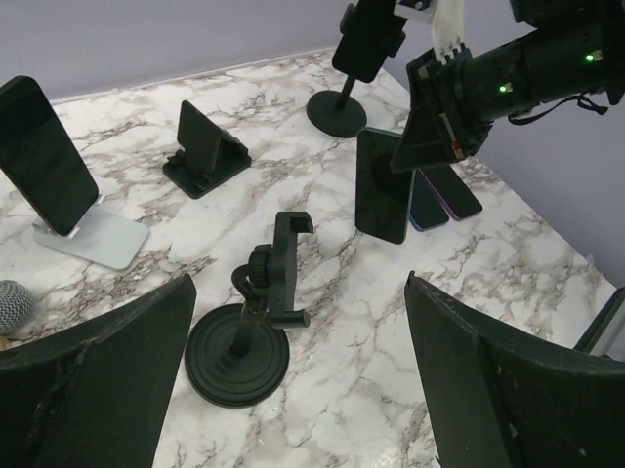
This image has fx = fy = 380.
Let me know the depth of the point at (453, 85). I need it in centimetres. approximately 32.2 centimetres
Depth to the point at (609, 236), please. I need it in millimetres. approximately 666 millimetres
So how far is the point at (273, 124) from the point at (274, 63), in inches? approximately 6.9 inches
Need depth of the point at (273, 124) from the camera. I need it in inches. approximately 25.2 inches
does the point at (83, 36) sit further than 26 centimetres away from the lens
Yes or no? yes
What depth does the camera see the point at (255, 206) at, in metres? approximately 0.538 metres
